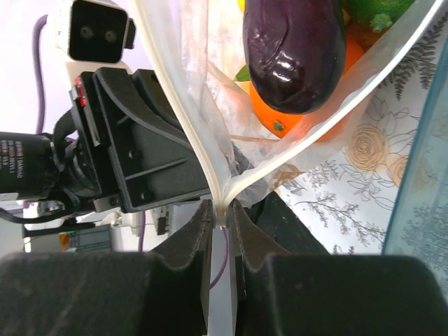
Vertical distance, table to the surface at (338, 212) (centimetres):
0.0
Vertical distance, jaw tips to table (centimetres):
14.7
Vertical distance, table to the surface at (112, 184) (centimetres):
19.6
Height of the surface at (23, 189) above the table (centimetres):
25.7
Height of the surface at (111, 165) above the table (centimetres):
19.6
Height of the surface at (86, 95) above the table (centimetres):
20.6
